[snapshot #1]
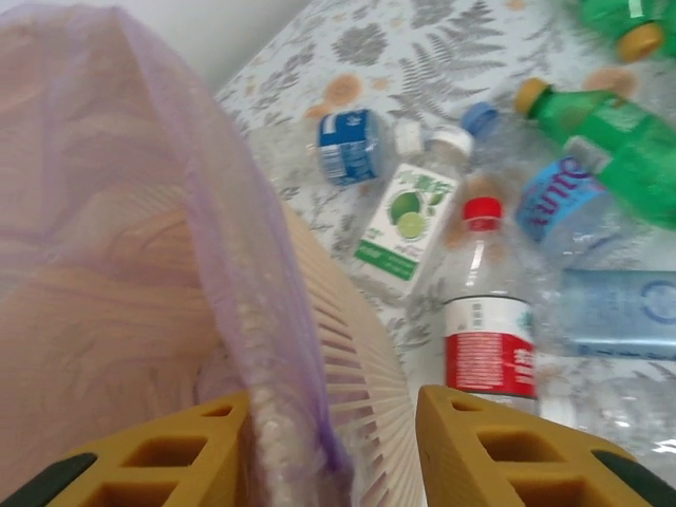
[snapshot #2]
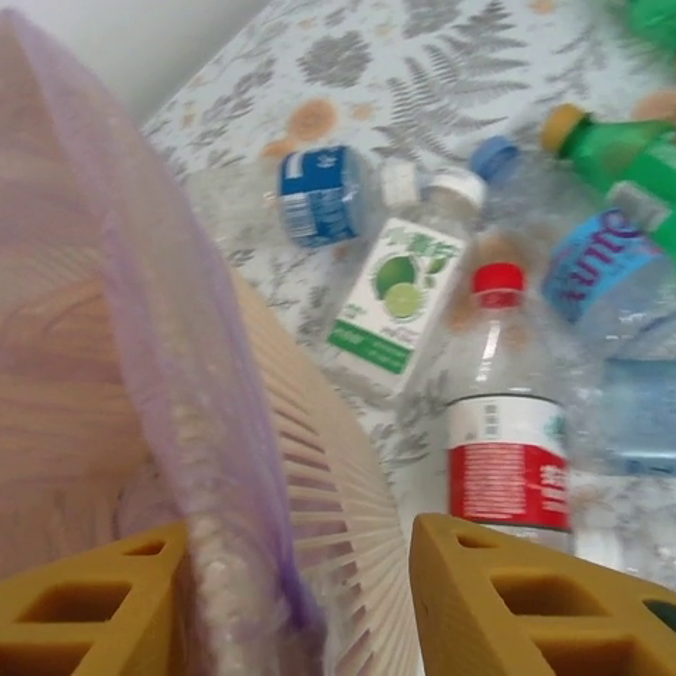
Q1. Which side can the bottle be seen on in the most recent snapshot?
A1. Right.

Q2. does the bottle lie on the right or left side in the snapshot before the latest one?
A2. Right.

